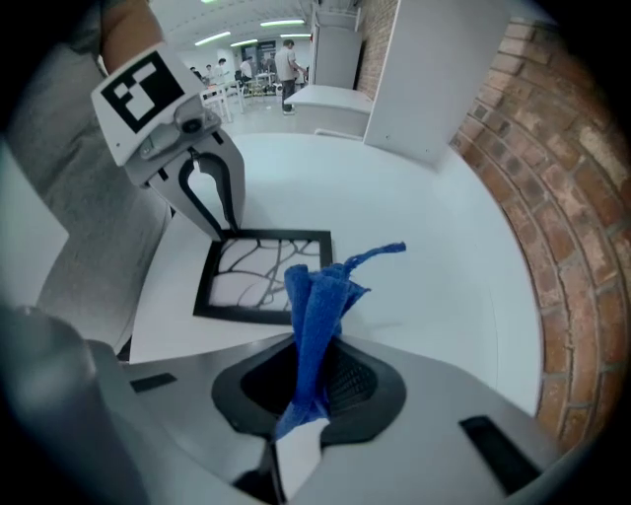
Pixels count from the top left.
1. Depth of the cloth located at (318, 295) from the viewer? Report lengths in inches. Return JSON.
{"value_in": 3.2}
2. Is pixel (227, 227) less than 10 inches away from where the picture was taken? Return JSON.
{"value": true}
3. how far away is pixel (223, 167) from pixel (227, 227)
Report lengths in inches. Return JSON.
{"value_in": 3.3}
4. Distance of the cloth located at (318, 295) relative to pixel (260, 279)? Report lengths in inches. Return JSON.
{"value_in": 4.0}
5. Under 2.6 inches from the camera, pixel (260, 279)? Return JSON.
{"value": false}
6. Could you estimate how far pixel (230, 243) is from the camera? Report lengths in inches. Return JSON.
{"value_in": 7.0}
